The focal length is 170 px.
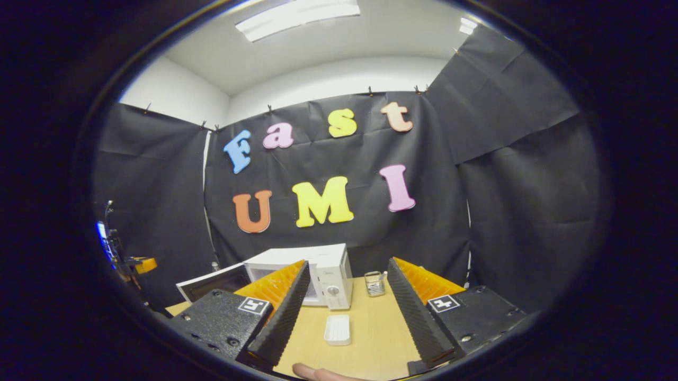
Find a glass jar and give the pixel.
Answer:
[374, 283]

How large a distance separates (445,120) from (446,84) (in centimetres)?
31.6

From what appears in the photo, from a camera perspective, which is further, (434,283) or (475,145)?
(475,145)

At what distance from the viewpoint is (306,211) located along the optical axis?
3.365ft

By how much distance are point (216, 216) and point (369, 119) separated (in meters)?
1.347

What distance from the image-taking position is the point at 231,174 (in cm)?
104.5

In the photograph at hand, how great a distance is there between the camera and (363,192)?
1010mm

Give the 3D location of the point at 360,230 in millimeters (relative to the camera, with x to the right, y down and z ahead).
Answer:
(112, 251, 974)

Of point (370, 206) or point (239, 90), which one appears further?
point (239, 90)

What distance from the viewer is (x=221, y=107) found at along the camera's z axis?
5.112 ft

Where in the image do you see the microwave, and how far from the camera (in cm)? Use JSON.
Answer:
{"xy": [326, 264], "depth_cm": 53.4}

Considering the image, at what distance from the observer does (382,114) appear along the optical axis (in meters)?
1.068

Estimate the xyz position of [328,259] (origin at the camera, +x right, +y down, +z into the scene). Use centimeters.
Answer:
(-4.8, 28.3, 60.0)

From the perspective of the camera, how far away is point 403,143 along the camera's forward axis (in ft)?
3.333

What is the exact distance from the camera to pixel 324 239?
38.93 inches

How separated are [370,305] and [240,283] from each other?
0.541 m

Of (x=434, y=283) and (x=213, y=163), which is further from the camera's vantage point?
(x=213, y=163)

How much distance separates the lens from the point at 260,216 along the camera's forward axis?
1.015 m

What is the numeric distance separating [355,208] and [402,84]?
134.9 centimetres
